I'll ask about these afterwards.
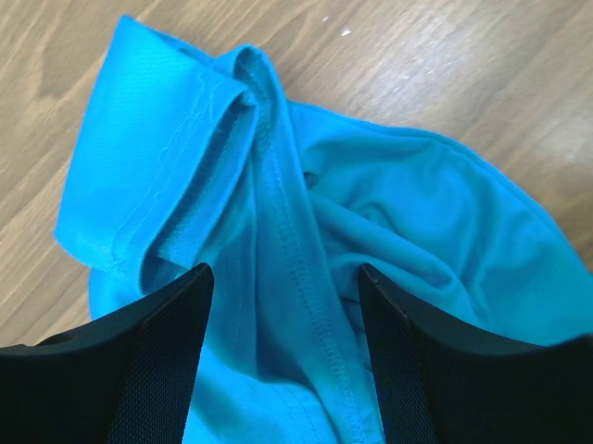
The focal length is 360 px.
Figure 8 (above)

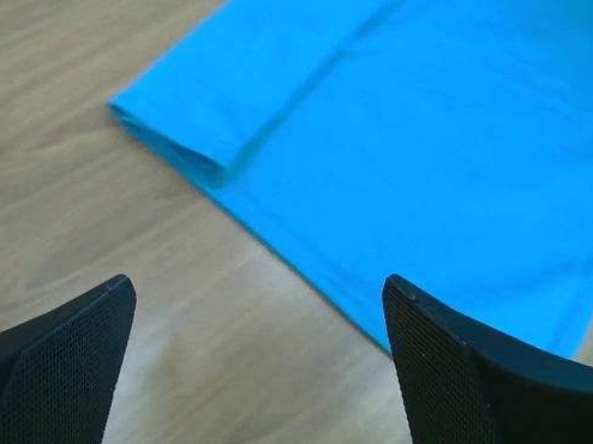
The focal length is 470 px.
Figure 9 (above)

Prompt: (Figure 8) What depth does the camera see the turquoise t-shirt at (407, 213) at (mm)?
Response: 165

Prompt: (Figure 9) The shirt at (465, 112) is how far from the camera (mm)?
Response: 363

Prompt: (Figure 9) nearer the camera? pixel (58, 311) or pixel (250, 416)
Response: pixel (58, 311)

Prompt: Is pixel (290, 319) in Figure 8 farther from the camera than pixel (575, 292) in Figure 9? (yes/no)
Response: No

